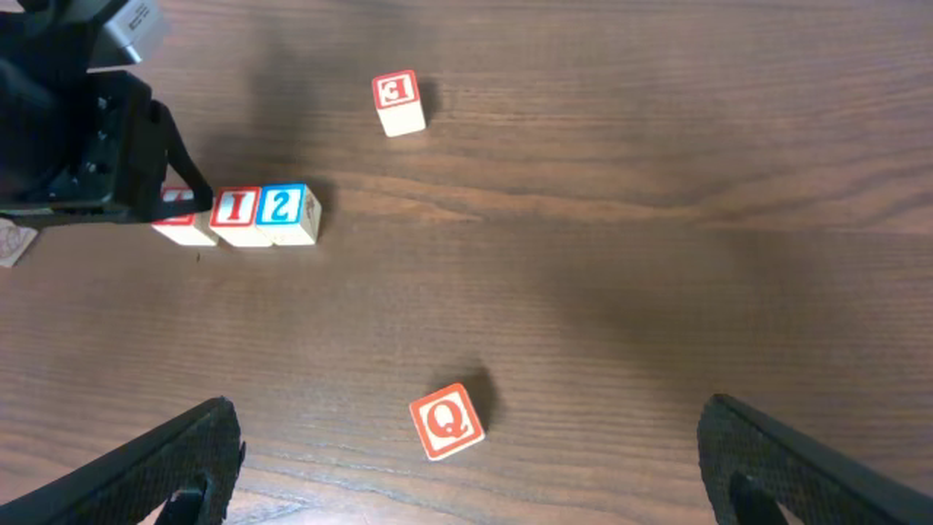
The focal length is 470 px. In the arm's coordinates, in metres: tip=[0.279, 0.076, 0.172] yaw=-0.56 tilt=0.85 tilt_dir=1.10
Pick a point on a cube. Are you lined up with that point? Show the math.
Cube: at (289, 206)
Where the gripper would land if it went straight down: (495, 458)
Offset right in the picture ≈ -0.125 m
Offset up in the picture ≈ 0.146 m
Picture right, in the arm's axes = (cos(yaw), sin(yaw)) = (cos(-0.56), sin(-0.56)) = (0.847, -0.531)
Picture up, in the arm's axes = (-sin(yaw), cos(yaw)) = (0.531, 0.847)
Move = offset right × picture right + offset up × picture up = -0.125 × (0.847, -0.531) + 0.146 × (0.531, 0.847) = (-0.028, 0.190) m
Goal = tip + move = (0.279, 0.076) + (-0.028, 0.190) = (0.251, 0.266) m
Distance to move = √((-0.028)² + 0.190²) = 0.192 m
Lined up (within 0.02 m)? 0.192 ≥ 0.02, so no
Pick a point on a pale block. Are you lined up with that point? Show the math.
Pale block: at (238, 199)
Where the gripper would land if it went straight down: (495, 458)
Offset right in the picture ≈ -0.162 m
Offset up in the picture ≈ 0.152 m
Picture right, in the arm's axes = (cos(yaw), sin(yaw)) = (cos(-0.56), sin(-0.56)) = (0.847, -0.531)
Picture up, in the arm's axes = (-sin(yaw), cos(yaw)) = (0.531, 0.847)
Move = offset right × picture right + offset up × picture up = -0.162 × (0.847, -0.531) + 0.152 × (0.531, 0.847) = (-0.057, 0.215) m
Goal = tip + move = (0.279, 0.076) + (-0.057, 0.215) = (0.222, 0.291) m
Distance to move = √((-0.057)² + 0.215²) = 0.222 m
Lined up (within 0.02 m)? 0.222 ≥ 0.02, so no
